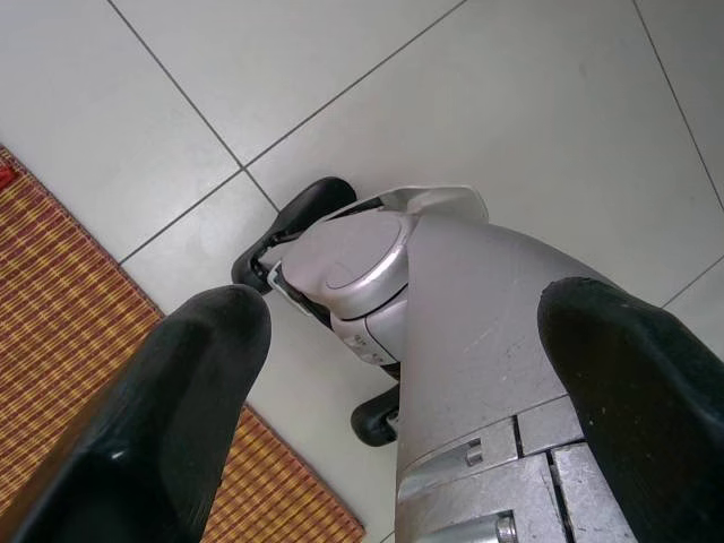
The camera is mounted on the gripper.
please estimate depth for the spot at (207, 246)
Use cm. 59.9
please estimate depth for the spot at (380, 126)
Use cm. 61.0
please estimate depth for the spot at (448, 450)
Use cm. 13.2
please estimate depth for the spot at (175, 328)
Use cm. 7.4
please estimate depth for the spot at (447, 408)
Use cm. 14.3
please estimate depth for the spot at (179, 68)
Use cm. 55.6
